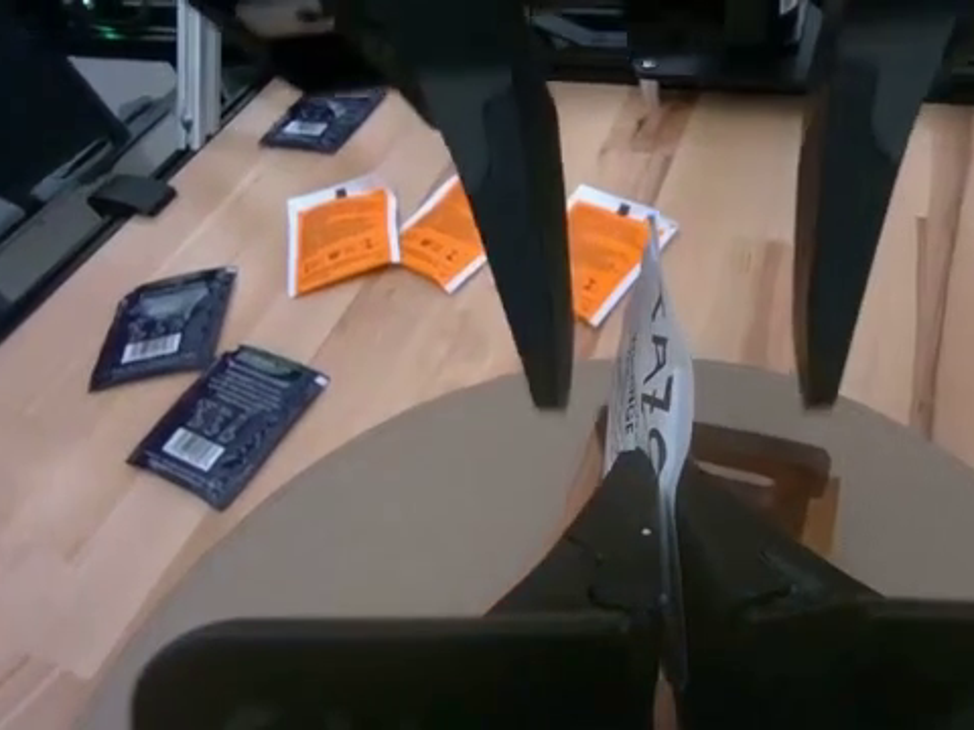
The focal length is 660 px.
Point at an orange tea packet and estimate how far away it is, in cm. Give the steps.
Position in the image: (343, 244)
Edges: (288, 249), (397, 215)
Apparent size = sqrt((397 - 288)^2 + (249 - 215)^2) = 114 px
Real size: about 6.6 cm
Depth = focal length * real size / apparent size = 660 * 6.6 / 114 = 38.2 cm
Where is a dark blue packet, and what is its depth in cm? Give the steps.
Position in the image: (203, 449)
Edges: (177, 483), (278, 357)
Apparent size = sqrt((278 - 177)^2 + (483 - 357)^2) = 161 px
Real size: about 7.3 cm
Depth = focal length * real size / apparent size = 660 * 7.3 / 161 = 29.9 cm
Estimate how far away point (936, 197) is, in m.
0.337
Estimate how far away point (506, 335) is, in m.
0.321
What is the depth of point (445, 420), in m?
0.294
